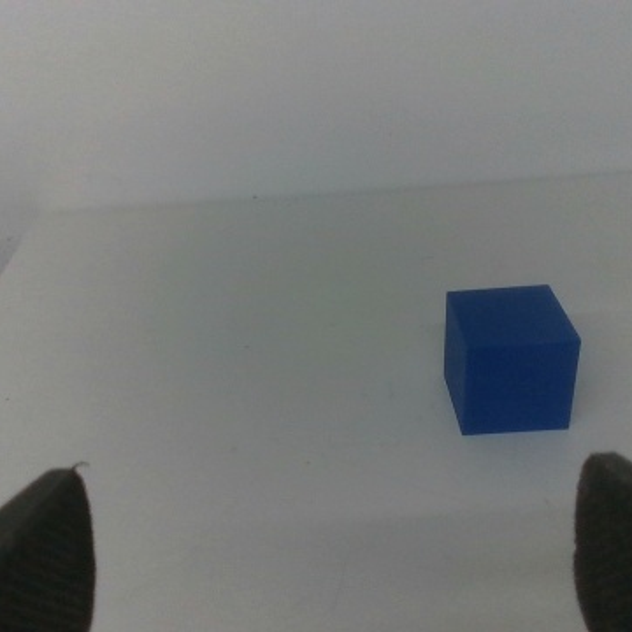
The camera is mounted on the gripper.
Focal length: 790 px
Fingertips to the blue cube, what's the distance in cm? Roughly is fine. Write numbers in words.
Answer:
twenty-five centimetres
